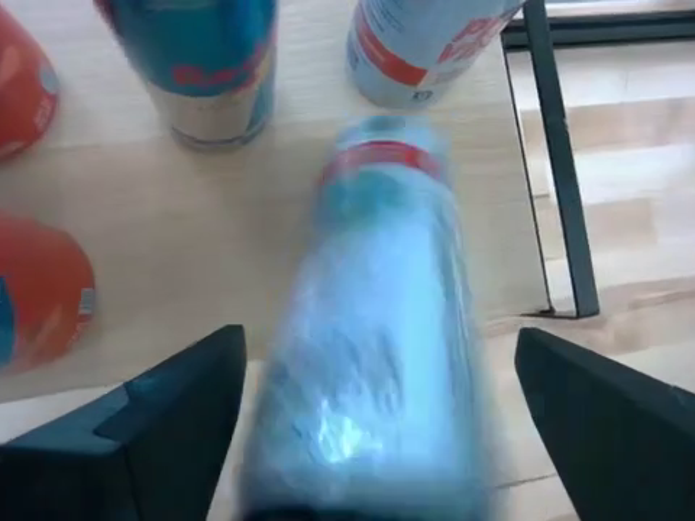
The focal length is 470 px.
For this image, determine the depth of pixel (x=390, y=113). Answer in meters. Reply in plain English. Relative to the camera, pixel (x=390, y=113) sits at a depth of 0.229 meters.
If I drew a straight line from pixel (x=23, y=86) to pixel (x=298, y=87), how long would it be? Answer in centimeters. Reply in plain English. The segment joining pixel (x=23, y=86) and pixel (x=298, y=87) has a length of 11.3 centimeters.
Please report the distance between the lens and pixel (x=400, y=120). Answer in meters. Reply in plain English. Pixel (x=400, y=120) is at a depth of 0.231 meters.
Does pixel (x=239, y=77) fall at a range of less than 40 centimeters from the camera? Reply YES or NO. YES
